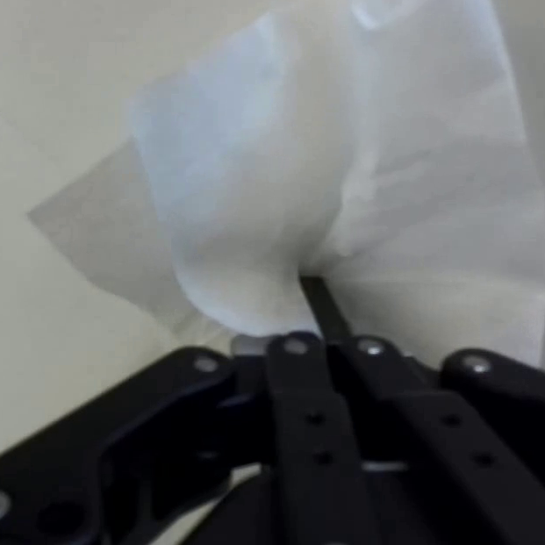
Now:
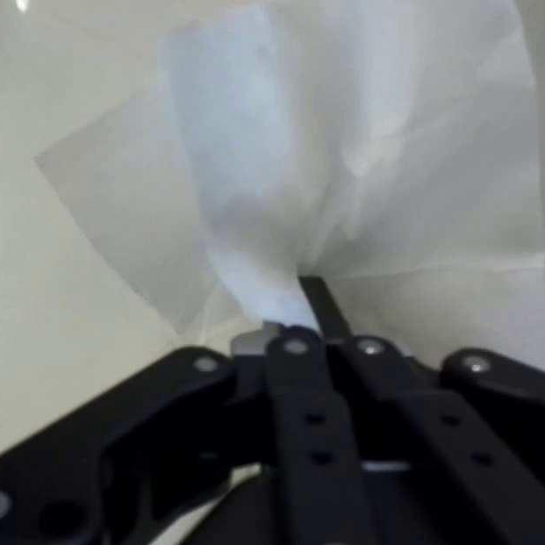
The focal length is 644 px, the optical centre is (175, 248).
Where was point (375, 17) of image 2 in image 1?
[211, 147]
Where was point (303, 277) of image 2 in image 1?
moved
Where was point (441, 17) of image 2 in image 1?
[270, 164]
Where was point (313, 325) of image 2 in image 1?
on the gripper
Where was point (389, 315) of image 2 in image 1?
hidden
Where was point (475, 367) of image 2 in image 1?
on the gripper
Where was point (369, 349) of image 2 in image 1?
on the gripper
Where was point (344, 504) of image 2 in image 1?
on the gripper
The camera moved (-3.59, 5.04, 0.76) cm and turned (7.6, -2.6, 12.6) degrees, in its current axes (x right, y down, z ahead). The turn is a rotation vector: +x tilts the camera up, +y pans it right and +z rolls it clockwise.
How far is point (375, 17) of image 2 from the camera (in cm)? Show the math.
In image 1: (211, 147)
Lens distortion: small
Corrected for the turn = (211, 147) rotated by (-7.6, 2.6, -12.6) degrees = (226, 224)
Disparity in y = 224 − 17 = 207 px
Pixels from centre = 224 − 248 = -24 px
Depth = (focal length × move down − pixels from centre × move ahead) ÷ disparity = (644 × 5.04 − (-24) × 0.76) ÷ 207 = (3245.76 − (-18.24)) ÷ 207 = 3264 ÷ 207 = 15.8 cm
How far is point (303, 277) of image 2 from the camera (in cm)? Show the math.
In image 1: it moved, so can't triangulate
Depth ≈ 16.4 cm
